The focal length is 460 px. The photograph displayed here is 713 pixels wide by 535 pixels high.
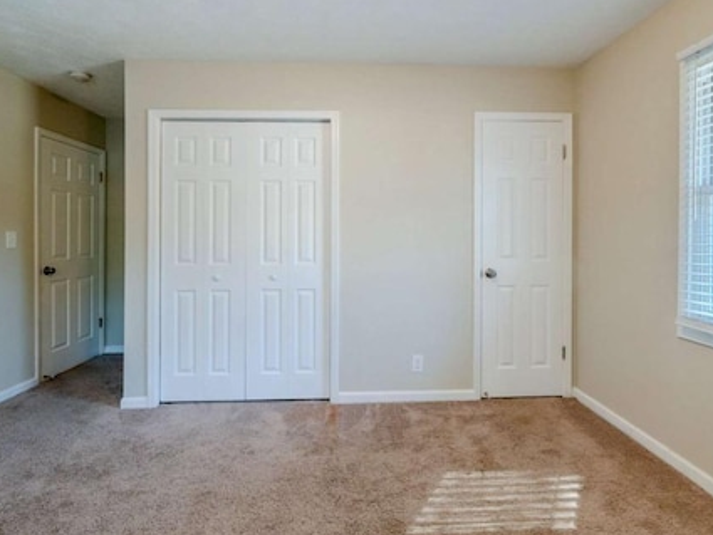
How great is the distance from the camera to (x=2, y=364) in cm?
351

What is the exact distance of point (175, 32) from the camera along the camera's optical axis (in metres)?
2.89

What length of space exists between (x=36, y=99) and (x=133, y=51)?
1.29 metres

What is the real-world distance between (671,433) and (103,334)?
496cm

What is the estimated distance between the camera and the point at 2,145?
11.5 ft

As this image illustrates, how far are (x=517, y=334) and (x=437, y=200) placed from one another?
1.16 metres

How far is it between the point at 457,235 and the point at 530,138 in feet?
2.93

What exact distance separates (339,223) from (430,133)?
0.92m

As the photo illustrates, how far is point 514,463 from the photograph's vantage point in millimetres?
2349

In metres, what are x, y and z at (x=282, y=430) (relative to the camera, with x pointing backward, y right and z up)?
(-2.86, -0.45, -1.02)

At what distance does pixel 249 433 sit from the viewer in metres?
2.82

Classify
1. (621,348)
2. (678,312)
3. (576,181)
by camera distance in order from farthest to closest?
(576,181) → (621,348) → (678,312)

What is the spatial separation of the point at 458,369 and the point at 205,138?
2.47 m

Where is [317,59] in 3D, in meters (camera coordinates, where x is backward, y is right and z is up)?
(-3.24, -0.25, 1.42)

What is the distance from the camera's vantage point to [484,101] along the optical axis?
10.9ft

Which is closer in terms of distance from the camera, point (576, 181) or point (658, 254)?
point (658, 254)

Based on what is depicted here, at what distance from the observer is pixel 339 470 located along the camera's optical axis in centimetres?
233

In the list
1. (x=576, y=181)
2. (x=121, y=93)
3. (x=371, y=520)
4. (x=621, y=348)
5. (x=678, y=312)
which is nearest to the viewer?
(x=371, y=520)

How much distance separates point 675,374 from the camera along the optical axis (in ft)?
7.46

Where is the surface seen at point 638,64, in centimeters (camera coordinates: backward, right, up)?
(-261, 163, 116)

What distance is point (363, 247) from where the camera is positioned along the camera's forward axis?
332 cm

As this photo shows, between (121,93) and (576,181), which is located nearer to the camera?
(576,181)
